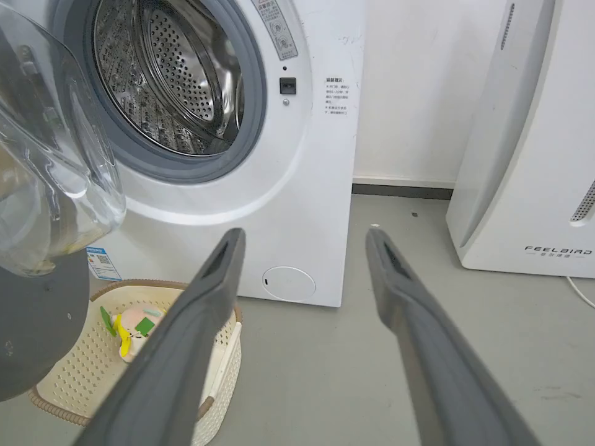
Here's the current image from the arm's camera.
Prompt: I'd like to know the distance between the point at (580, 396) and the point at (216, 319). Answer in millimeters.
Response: 742 mm

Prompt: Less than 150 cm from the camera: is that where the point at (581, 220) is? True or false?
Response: True

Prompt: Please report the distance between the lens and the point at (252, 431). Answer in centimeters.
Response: 51.1 cm

